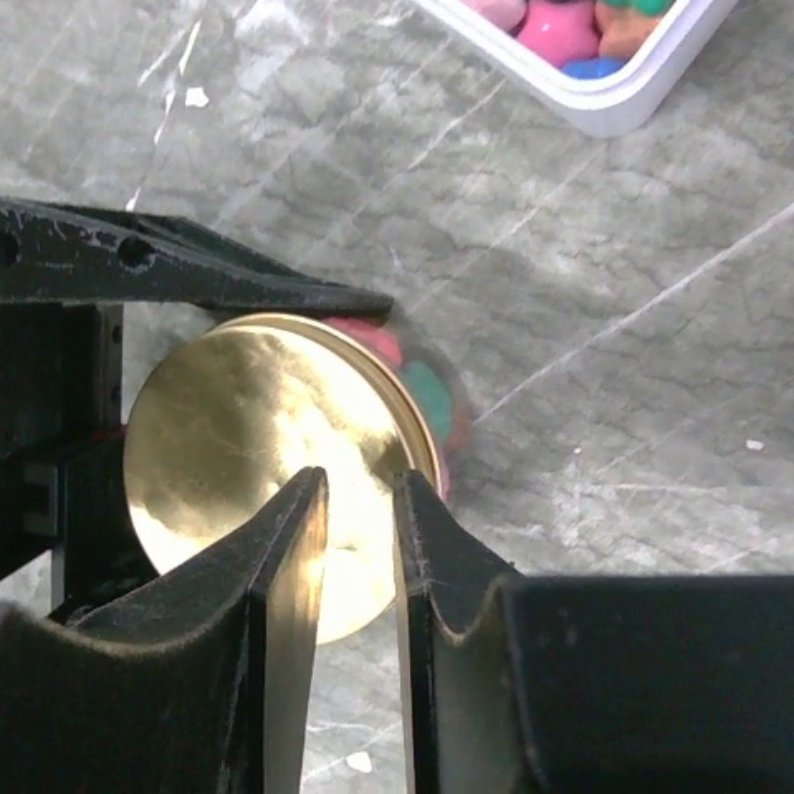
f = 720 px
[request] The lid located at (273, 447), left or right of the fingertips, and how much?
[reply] Looks like 2.1 cm to the left.
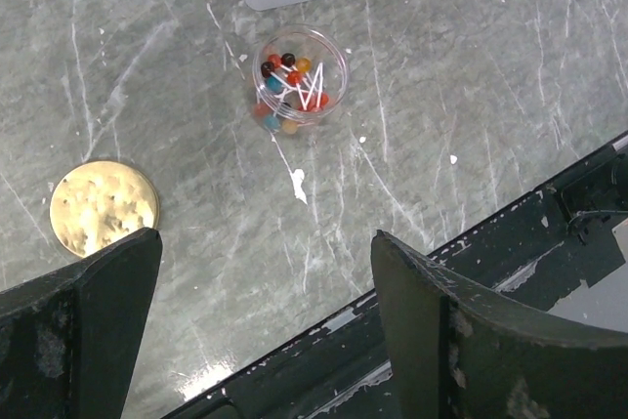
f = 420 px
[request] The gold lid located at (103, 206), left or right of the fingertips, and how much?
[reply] Looks like 14.0 cm to the left.
